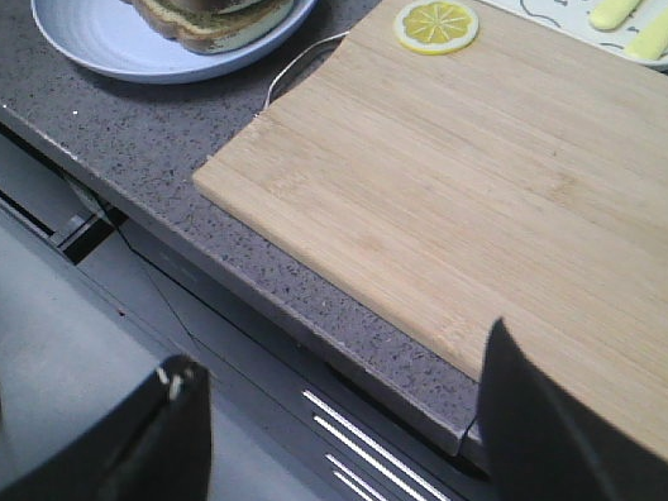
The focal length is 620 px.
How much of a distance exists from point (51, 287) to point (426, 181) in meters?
1.189

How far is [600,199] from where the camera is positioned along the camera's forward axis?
351 millimetres

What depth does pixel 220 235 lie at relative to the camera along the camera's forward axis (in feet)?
1.239

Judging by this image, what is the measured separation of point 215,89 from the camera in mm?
446

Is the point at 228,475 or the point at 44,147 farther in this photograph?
the point at 228,475

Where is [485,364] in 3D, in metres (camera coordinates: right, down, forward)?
(0.026, 0.020, 0.109)

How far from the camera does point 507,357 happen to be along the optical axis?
10.8 centimetres

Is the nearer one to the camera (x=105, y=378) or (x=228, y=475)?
(x=228, y=475)

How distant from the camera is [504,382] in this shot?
0.099 m

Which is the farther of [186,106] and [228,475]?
[228,475]

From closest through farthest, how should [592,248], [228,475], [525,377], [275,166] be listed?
[525,377] → [592,248] → [275,166] → [228,475]

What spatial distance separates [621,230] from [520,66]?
135 mm

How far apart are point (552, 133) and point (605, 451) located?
329mm

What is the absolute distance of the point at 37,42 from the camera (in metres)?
0.488

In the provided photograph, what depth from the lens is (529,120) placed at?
38.5 cm

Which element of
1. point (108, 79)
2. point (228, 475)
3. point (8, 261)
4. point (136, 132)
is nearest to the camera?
point (136, 132)

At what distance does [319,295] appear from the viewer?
1.149ft

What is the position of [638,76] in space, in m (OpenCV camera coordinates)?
(0.193, -0.110, 0.396)

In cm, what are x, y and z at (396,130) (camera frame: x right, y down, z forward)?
(3.9, -7.5, 38.9)

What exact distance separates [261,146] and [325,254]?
3.64 inches

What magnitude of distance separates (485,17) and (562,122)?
0.107 meters

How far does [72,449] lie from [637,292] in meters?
0.301

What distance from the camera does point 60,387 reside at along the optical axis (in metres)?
1.228
